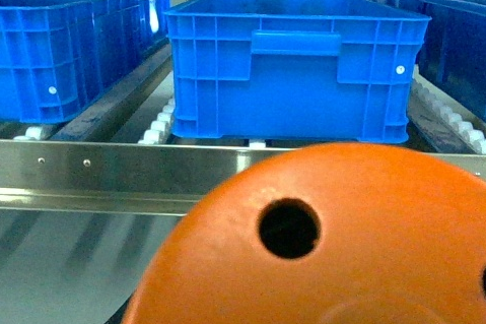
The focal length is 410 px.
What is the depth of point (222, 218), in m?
0.07
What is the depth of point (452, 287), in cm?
6.4
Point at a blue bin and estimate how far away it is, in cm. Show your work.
Position in the image: (274, 64)
Edge pixels: (173, 62), (412, 68)
Apparent size = sqrt((412 - 173)**2 + (68 - 62)**2) = 239 px
Physical size ~ 29.3 cm
Distance = focal length * physical size / apparent size = 410 * 29.3 / 239 = 50.3 cm
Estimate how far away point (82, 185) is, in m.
0.51
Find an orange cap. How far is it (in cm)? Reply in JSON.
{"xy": [348, 254], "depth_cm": 6.7}
